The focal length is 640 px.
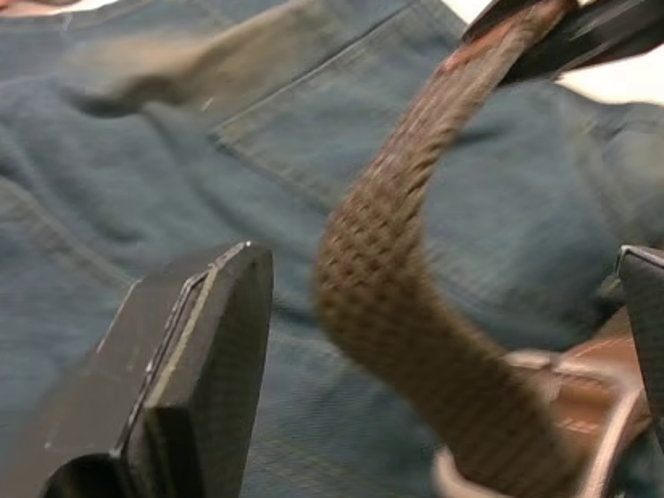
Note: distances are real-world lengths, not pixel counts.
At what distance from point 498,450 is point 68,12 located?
0.458 meters

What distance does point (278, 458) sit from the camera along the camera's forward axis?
191 millimetres

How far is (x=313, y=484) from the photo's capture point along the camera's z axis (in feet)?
0.605

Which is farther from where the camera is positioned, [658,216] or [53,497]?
[658,216]

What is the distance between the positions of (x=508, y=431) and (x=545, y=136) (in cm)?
22.8

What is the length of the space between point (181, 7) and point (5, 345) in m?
0.301

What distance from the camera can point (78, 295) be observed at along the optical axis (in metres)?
0.254

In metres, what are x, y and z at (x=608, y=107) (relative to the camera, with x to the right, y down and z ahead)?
(0.153, -0.079, 0.340)

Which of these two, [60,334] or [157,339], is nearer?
[157,339]

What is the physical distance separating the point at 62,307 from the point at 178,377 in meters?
0.206

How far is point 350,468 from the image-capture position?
18.6 cm

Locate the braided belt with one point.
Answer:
(411,295)

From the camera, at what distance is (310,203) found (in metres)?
0.294

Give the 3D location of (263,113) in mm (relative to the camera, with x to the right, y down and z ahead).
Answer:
(-37, -73, 348)

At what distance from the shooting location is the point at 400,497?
0.581 feet

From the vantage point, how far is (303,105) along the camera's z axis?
1.157 ft

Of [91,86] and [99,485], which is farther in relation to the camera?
[91,86]

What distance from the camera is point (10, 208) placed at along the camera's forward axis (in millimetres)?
278
